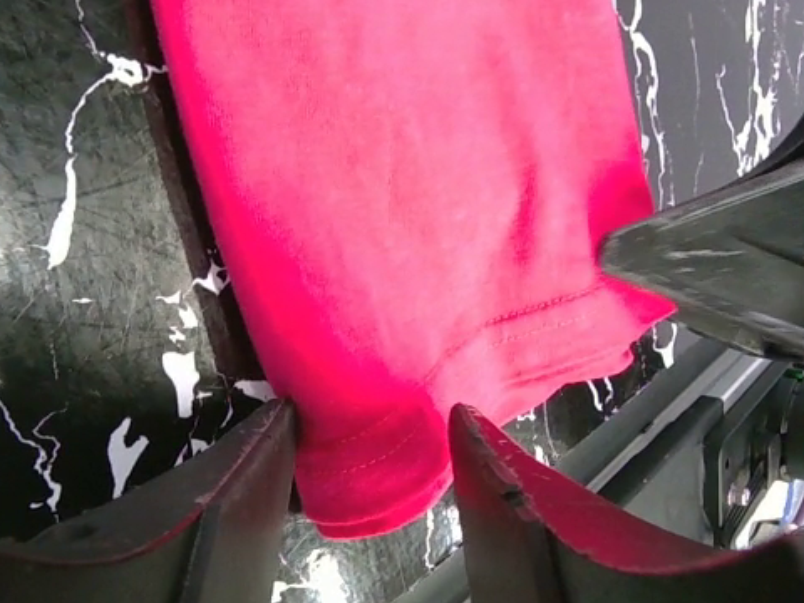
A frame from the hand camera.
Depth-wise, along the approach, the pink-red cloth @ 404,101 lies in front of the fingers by 68 millimeters.
